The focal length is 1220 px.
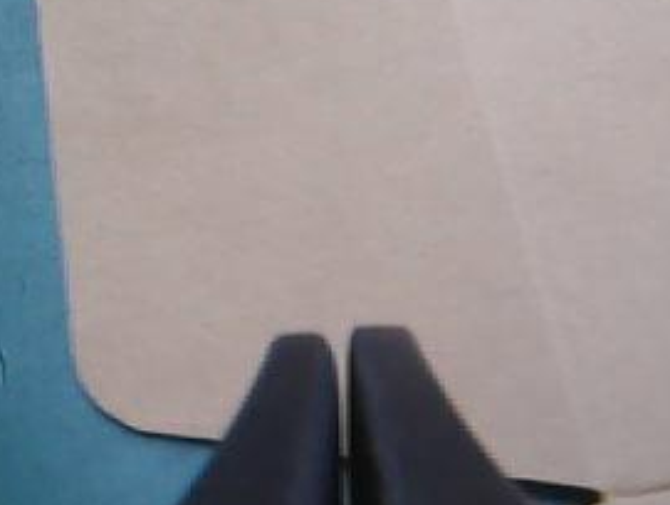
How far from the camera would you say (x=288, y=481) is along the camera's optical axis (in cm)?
9.1

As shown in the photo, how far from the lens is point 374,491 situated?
0.307 ft

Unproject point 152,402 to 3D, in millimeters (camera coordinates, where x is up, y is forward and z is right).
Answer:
(-29, 250, -36)

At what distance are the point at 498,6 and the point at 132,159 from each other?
0.323 feet

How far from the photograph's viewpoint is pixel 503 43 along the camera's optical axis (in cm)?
29.4

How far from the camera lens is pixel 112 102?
0.276m

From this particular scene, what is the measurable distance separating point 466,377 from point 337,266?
0.036m

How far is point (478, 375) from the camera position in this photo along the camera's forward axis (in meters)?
0.260

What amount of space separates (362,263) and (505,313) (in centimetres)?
3.2

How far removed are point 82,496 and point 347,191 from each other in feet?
0.277

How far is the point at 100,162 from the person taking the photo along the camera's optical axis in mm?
270

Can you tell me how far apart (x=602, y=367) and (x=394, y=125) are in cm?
7.0

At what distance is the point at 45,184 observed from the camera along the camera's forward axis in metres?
0.267

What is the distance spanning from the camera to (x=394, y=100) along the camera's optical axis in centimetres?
28.4

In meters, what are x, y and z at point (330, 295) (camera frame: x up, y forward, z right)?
(-0.009, 0.263, -0.001)

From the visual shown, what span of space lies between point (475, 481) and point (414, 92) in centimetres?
20.3

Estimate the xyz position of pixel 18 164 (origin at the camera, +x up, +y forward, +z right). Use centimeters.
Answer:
(1.9, 26.8, -6.9)

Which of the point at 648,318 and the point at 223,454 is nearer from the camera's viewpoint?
the point at 223,454

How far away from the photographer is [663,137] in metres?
0.288
